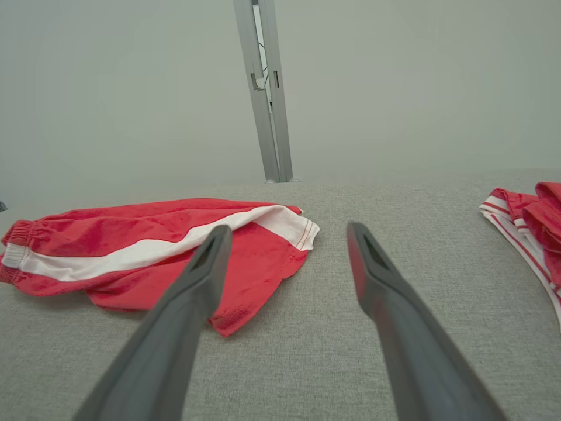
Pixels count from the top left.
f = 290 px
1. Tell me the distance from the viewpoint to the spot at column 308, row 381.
I'd estimate 18.5 centimeters.
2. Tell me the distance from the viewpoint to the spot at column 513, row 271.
I'd estimate 23.8 centimeters.
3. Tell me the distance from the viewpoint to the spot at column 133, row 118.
I'd estimate 73.7 centimeters.
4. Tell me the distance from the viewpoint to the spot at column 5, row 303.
I'd estimate 28.2 centimeters.
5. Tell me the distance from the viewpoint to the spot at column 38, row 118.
I'd estimate 77.9 centimeters.
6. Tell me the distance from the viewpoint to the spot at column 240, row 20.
I'd estimate 59.2 centimeters.
